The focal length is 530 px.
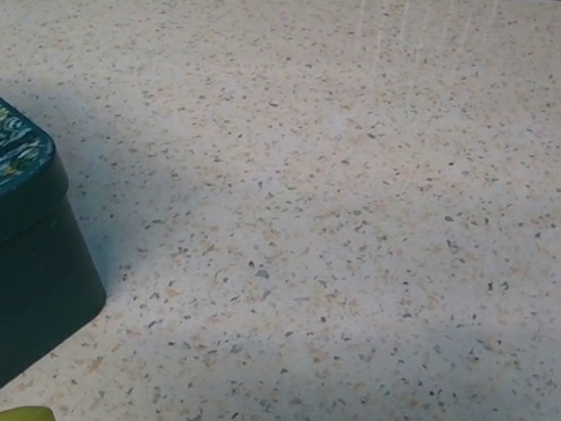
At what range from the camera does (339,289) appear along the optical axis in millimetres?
211

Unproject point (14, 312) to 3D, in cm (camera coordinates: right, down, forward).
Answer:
(-8.4, 3.2, 16.9)

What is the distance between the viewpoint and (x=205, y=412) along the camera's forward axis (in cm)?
17.6

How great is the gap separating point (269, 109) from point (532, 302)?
0.17 metres

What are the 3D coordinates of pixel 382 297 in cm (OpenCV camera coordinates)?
(4.1, 3.5, 20.9)

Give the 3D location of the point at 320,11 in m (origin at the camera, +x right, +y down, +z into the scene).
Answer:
(0.029, -0.141, 0.380)

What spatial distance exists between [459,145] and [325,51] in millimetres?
112

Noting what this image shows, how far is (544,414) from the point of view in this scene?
0.573ft

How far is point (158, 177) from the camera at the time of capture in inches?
10.08

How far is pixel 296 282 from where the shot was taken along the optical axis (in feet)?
0.70

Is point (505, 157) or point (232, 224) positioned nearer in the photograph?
point (232, 224)

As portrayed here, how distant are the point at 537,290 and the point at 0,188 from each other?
0.647 feet

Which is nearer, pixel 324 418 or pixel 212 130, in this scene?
pixel 324 418

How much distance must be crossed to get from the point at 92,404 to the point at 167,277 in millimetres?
56

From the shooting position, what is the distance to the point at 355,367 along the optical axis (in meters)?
0.19

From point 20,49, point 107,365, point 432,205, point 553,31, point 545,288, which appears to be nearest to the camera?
point 107,365

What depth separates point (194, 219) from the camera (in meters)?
0.24

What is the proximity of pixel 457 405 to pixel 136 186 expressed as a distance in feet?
0.55

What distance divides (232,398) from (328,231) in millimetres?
86

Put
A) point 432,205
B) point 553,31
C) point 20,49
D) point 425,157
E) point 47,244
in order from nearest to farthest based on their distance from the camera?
point 47,244 → point 432,205 → point 425,157 → point 20,49 → point 553,31

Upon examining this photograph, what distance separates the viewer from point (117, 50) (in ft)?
1.10

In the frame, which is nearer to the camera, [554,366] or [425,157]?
[554,366]

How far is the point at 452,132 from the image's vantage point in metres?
0.28
